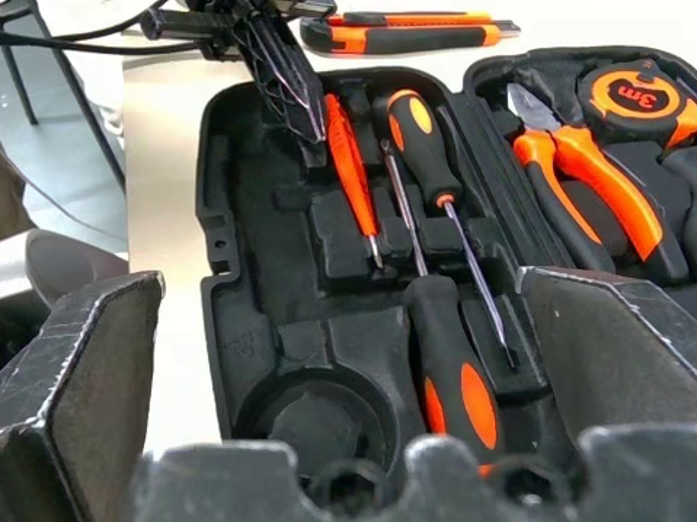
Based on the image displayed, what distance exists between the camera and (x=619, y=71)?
0.338m

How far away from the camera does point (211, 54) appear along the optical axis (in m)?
0.309

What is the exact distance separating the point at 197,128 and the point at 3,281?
176 millimetres

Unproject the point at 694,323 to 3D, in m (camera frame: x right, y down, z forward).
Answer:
(0.041, 0.007, 0.071)

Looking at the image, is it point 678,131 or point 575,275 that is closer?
point 575,275

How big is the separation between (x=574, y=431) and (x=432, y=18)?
359 mm

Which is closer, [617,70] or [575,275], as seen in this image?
[575,275]

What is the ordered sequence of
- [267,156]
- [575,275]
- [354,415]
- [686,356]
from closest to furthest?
[686,356]
[575,275]
[354,415]
[267,156]

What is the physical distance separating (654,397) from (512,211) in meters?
0.201

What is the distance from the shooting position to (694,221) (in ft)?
0.866

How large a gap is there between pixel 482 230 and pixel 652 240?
0.072 metres

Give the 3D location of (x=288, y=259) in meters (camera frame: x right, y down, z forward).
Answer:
(-0.028, -0.001, 0.265)

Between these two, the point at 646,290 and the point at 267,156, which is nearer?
the point at 646,290

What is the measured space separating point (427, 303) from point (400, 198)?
2.44 inches

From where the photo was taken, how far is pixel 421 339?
229 millimetres

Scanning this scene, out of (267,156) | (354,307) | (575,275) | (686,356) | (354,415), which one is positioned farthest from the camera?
(267,156)

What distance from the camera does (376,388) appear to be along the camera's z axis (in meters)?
0.211

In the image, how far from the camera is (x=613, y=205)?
27.9cm

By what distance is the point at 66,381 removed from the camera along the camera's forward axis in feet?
0.197

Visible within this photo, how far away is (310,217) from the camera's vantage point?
0.271 metres

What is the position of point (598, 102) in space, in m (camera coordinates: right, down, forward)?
(0.133, -0.085, 0.318)

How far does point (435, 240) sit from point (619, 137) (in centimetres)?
12.3

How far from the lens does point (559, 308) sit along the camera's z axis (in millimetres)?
92
